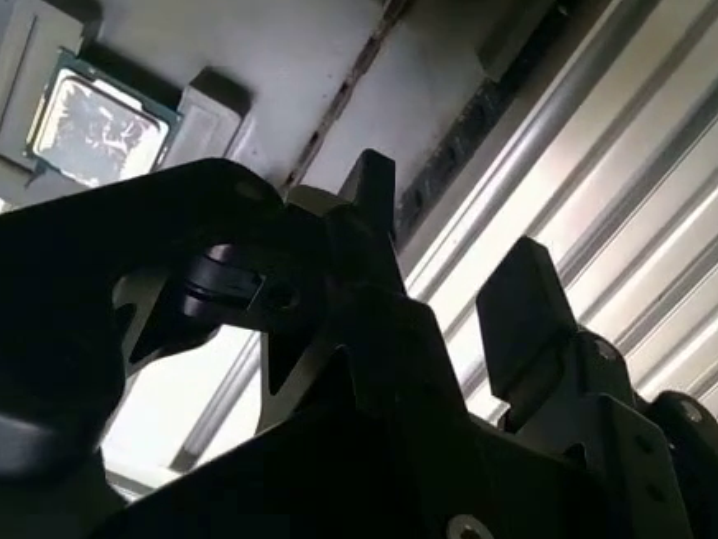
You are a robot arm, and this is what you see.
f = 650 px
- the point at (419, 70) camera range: 18.6 cm
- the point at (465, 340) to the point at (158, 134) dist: 13.0 cm
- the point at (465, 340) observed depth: 24.6 cm
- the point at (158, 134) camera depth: 19.3 cm
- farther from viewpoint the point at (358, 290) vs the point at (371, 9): the point at (371, 9)
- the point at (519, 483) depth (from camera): 8.0 cm
